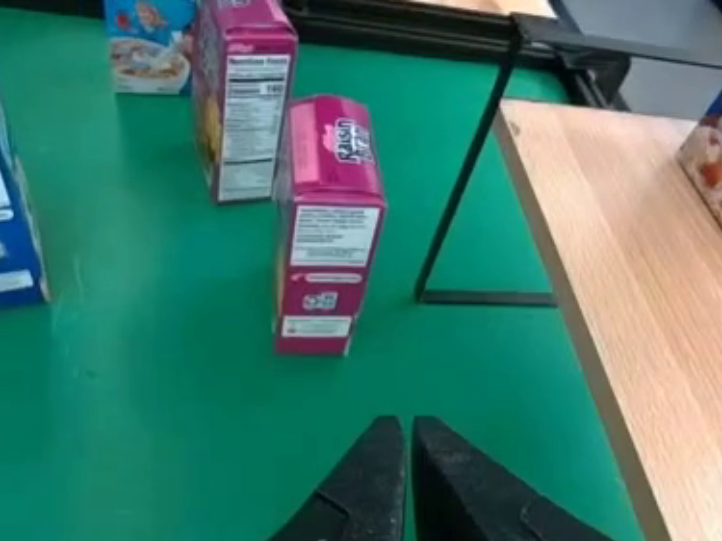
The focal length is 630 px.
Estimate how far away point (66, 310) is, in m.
0.355
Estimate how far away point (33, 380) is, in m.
0.326
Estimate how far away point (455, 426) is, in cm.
36.1
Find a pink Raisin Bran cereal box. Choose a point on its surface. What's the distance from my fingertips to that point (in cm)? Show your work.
Where the fingertips would meet: pixel (421, 450), depth: about 10.9 cm
Pink Raisin Bran cereal box: pixel (328, 181), depth: about 27.4 cm
Ahead = object depth - fingertip depth = 27.4 - 10.9 = 16.5 cm
Right of the fingertips: about -2.5 cm
Down from the fingertips: about -8.9 cm
Distance = sqrt(ahead^2 + right^2 + down^2) = sqrt(16.5^2 + (-2.5)^2 + (-8.9)^2) = 18.9 cm
